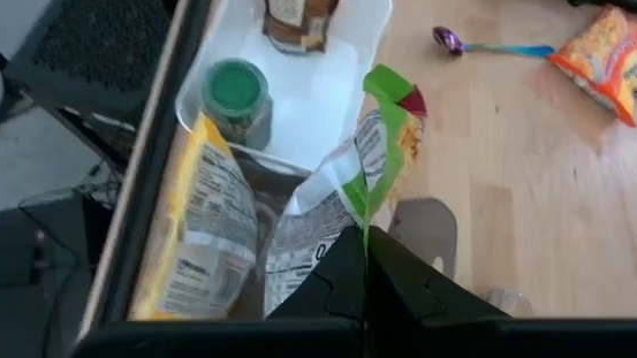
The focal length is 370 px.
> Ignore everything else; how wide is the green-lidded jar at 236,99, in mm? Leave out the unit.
45
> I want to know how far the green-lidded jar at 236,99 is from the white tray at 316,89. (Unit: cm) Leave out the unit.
15.0
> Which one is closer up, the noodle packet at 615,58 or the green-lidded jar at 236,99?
green-lidded jar
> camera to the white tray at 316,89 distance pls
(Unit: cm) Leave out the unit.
38.6
